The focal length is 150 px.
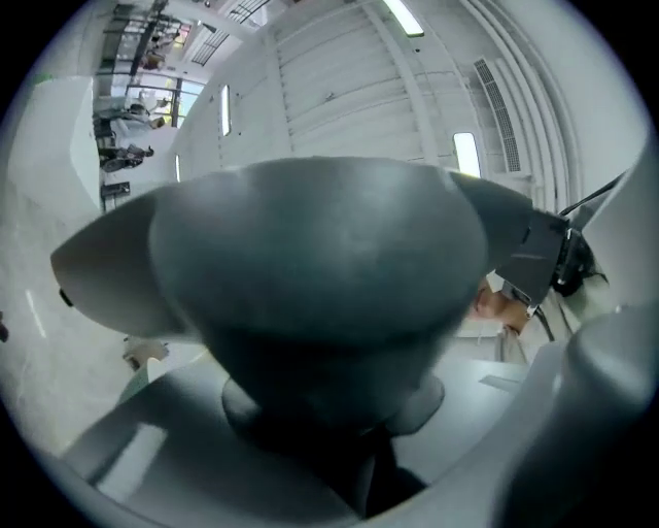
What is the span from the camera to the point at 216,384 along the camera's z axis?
1.47m
